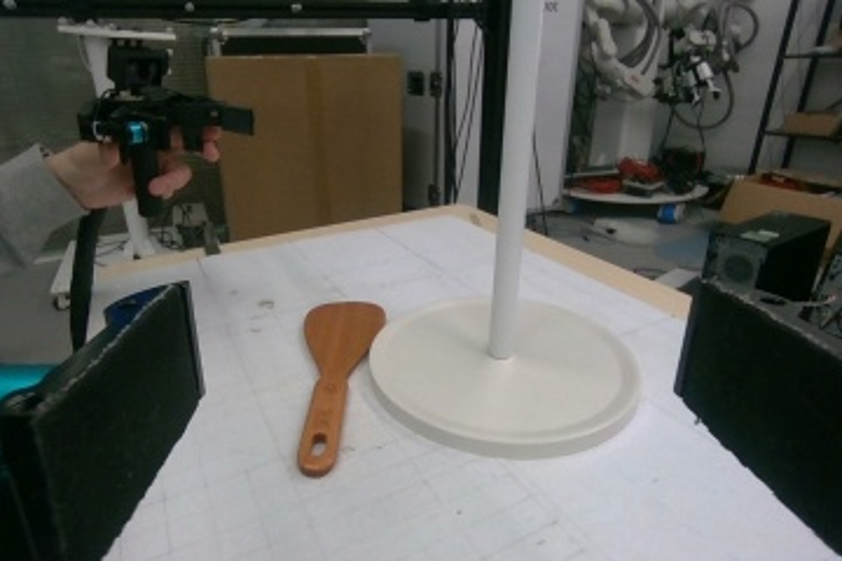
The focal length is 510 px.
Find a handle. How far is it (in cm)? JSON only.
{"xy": [323, 426], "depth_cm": 33.9}
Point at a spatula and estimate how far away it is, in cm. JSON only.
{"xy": [344, 323], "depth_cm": 46.8}
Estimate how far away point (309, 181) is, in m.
1.980
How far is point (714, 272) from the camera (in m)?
1.600
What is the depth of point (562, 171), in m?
2.801
